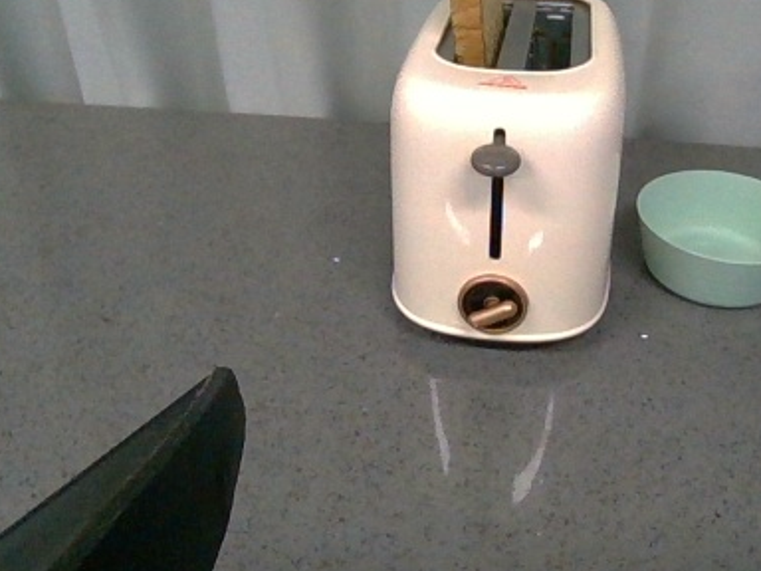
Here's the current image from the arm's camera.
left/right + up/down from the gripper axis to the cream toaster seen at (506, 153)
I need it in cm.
Right: 0.4 cm, then down: 8.8 cm
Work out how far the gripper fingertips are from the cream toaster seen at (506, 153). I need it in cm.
Around 28.9 cm
